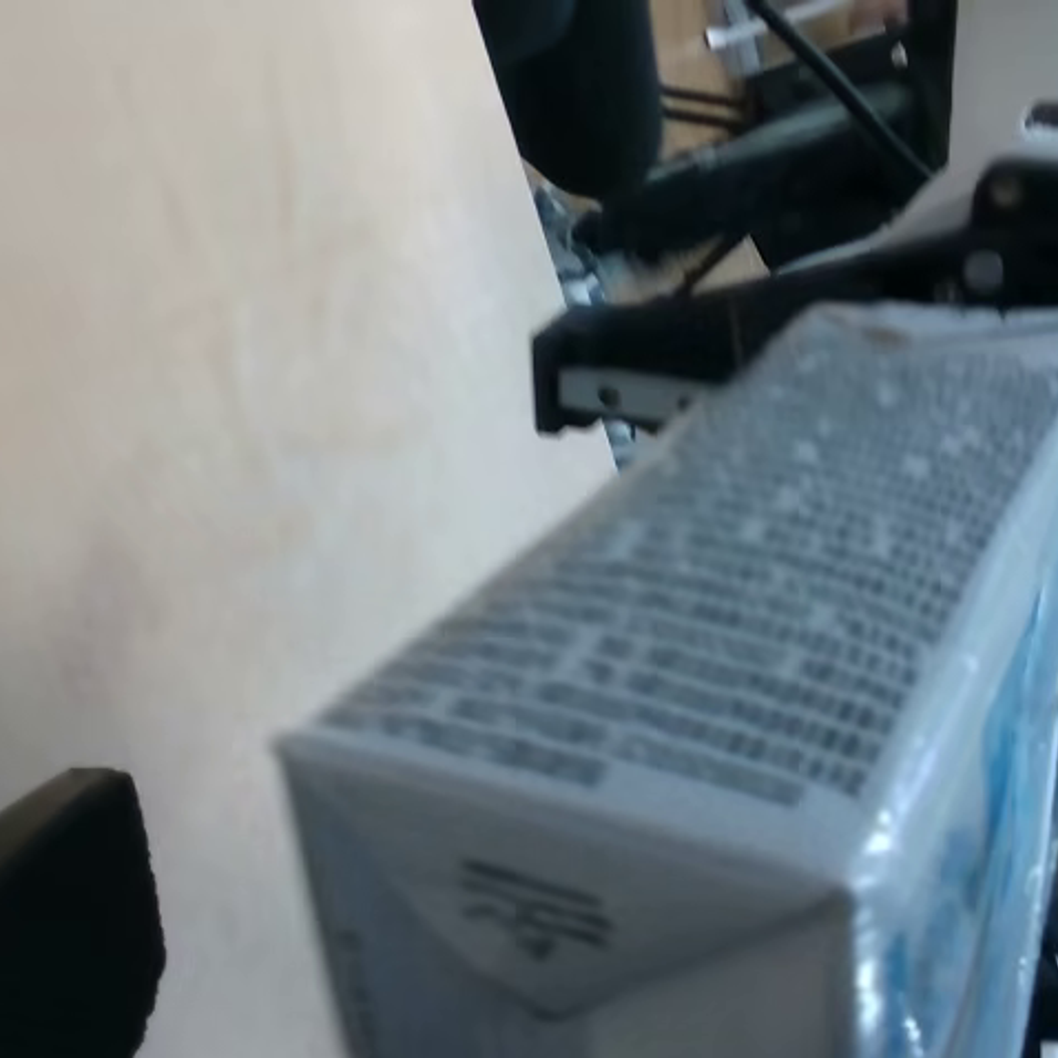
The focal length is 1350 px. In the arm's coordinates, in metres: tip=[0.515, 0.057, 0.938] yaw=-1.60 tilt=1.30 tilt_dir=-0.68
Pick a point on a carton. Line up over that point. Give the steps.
Carton: at (791, 642)
Where the gripper would land: left of the picture
Error right in the picture ≈ -0.031 m (as if seen from straight overhead; perspective puts the point's pixel right of the landing spot)
Error up in the picture ≈ 0.004 m
Picture right, in the arm's axes = (cos(yaw), sin(yaw)) = (cos(-1.60), sin(-1.60)) = (-0.029, -1.000)
Picture up, in the arm's axes = (-sin(yaw), cos(yaw)) = (1.000, -0.029)
Move = error right × picture right + error up × picture up = -0.031 × (-0.029, -1.000) + 0.004 × (1.000, -0.029) = (0.005, 0.031) m
New position = tip + move = (0.515, 0.057) + (0.005, 0.031) = (0.520, 0.088) m
Distance to move = √(0.005² + 0.031²) = 0.031 m
Lined up before moving (within 0.02 m)? 0.031 ≥ 0.02, so no
